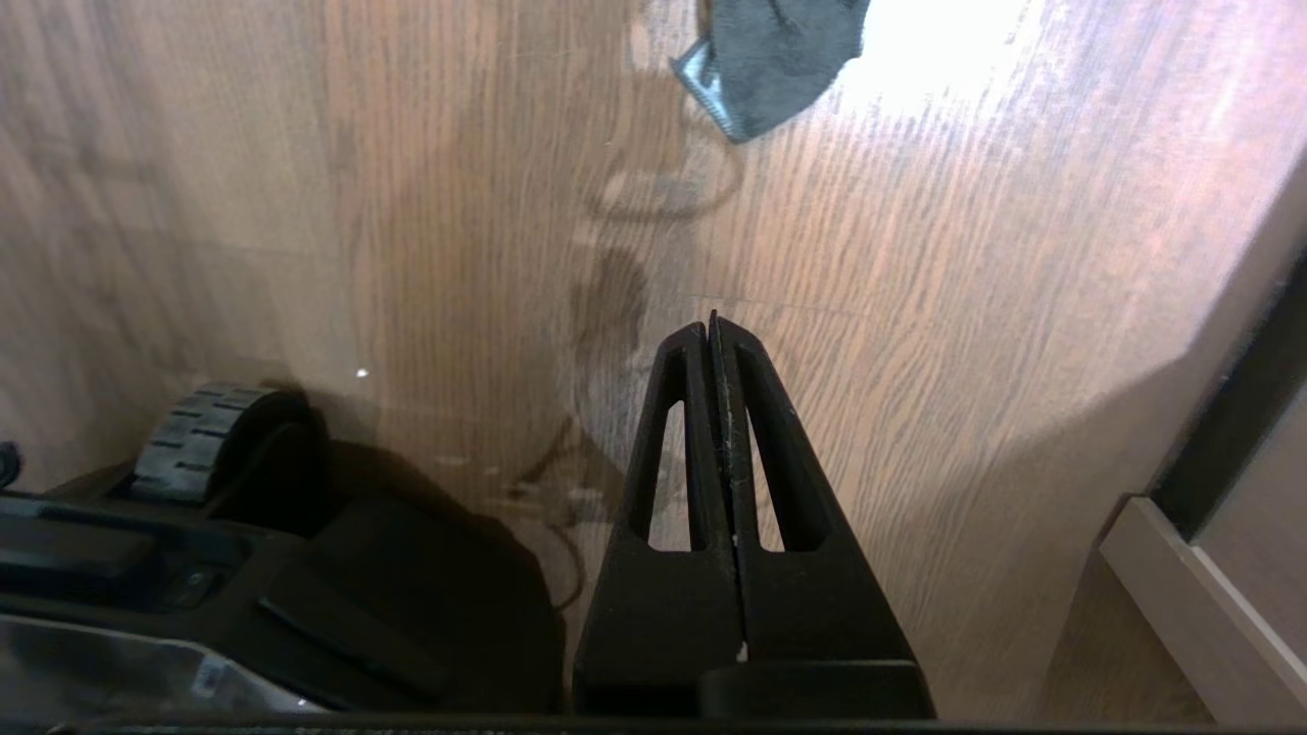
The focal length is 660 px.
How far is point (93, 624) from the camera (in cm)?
31.4
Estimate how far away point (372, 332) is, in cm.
50.0
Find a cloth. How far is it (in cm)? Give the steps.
Pixel: (776, 56)
Edges: (674, 71), (839, 71)
Size in pixels = 839 − 674 = 165 px
Physical size ≈ 9.6 cm
Distance from the camera = focal length × physical size / size in pixels = 660 × 9.6 / 165 = 38.4 cm
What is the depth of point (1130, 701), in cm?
63.7
